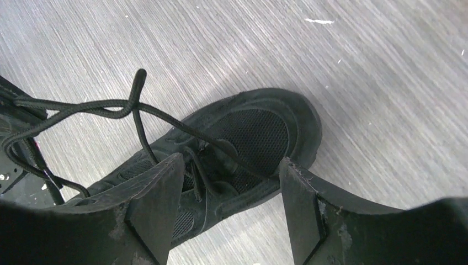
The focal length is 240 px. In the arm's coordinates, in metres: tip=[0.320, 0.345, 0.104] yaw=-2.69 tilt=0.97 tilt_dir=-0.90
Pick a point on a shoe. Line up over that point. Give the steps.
Shoe: at (259, 126)
Spot straight below the gripper: (238, 158)
Gap right in the picture ≈ 0.012 m
Gap up in the picture ≈ 0.023 m
Picture right, in the arm's axes = (cos(yaw), sin(yaw)) = (cos(-2.69), sin(-2.69)) = (-0.900, -0.436)
Picture up, in the arm's axes = (-sin(yaw), cos(yaw)) = (0.436, -0.900)
Move = gap right × picture right + gap up × picture up = 0.012 × (-0.900, -0.436) + 0.023 × (0.436, -0.900) = (-0.001, -0.026) m
Goal = tip + move = (0.320, 0.345) + (-0.001, -0.026) = (0.319, 0.319) m
Distance to move = √((-0.001)² + (-0.026)²) = 0.026 m
Lined up already (within 0.02 m)? 0.026 ≥ 0.02, so no
